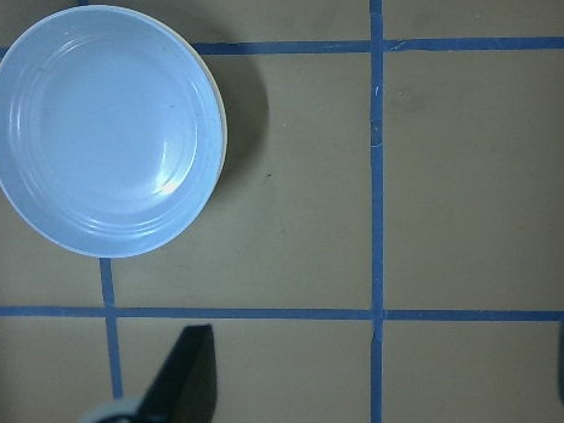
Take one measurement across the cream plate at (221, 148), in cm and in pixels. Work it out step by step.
True span ≈ 19.6 cm
Edge pixels: (1, 62), (207, 199)
Span in pixels = √((207 - 1)² + (199 - 62)²) = 247 px
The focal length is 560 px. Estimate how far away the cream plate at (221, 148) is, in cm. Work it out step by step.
Depth = focal length × true span / span in pixels = 560 × 19.6 / 247 = 44.4 cm
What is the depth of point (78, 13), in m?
0.441
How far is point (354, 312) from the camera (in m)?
0.508
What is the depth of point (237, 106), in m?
0.481
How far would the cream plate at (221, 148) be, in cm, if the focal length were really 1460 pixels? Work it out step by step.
Depth = focal length × true span / span in pixels = 1460 × 19.6 / 247 = 115.9 cm
